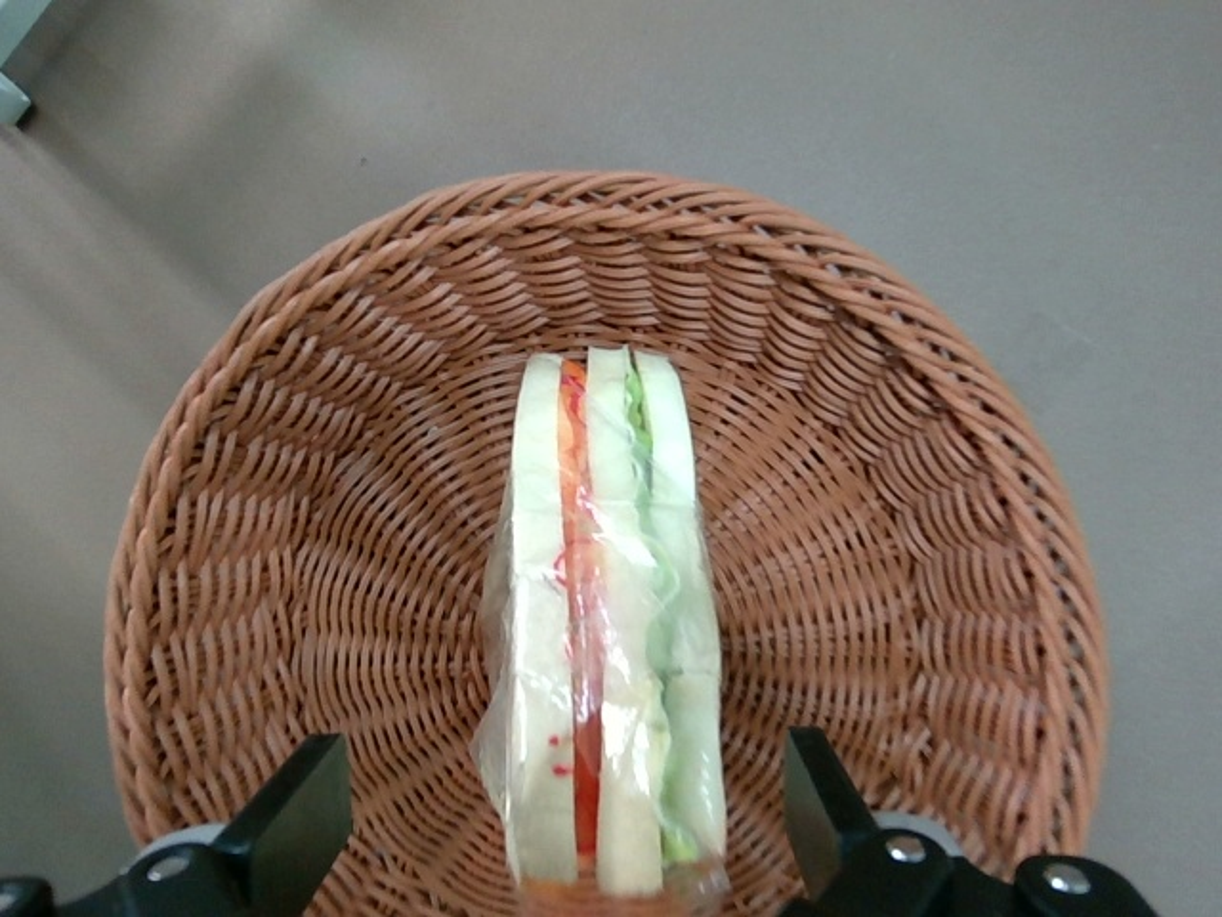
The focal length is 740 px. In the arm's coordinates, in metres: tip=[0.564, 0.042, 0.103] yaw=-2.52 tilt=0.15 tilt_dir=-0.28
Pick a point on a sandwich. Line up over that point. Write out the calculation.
Sandwich: at (606, 629)
Going straight down, the gripper lands at: (561, 706)
Error right in the image: about 0.011 m
Error up in the image: about 0.018 m
Image right, in the arm's axes = (cos(yaw), sin(yaw)) = (cos(-2.52), sin(-2.52)) = (-0.813, -0.582)
Image up, in the arm's axes = (-sin(yaw), cos(yaw)) = (0.582, -0.813)
Move = error right * image right + error up * image up = 0.011 * (-0.813, -0.582) + 0.018 * (0.582, -0.813) = (0.002, -0.021) m
Target = tip + move = (0.564, 0.042) + (0.002, -0.021) = (0.566, 0.021) m
Length of the move = sqrt(0.002^2 + (-0.021)^2) = 0.021 m
Already lined up (within 0.02 m)? 0.021 >= 0.02, so no
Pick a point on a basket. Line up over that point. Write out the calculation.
Basket: at (900, 499)
Going straight down, the gripper lands at: (561, 706)
Error right in the image: about 0.094 m
Error up in the image: about 0.038 m
Image right, in the arm's axes = (cos(yaw), sin(yaw)) = (cos(-2.52), sin(-2.52)) = (-0.813, -0.582)
Image up, in the arm's axes = (-sin(yaw), cos(yaw)) = (0.582, -0.813)
Move = error right * image right + error up * image up = 0.094 * (-0.813, -0.582) + 0.038 * (0.582, -0.813) = (-0.054, -0.086) m
Target = tip + move = (0.564, 0.042) + (-0.054, -0.086) = (0.510, -0.044) m
Length of the move = sqrt((-0.054)^2 + (-0.086)^2) = 0.102 m
Already lined up (within 0.02 m)? 0.102 >= 0.02, so no
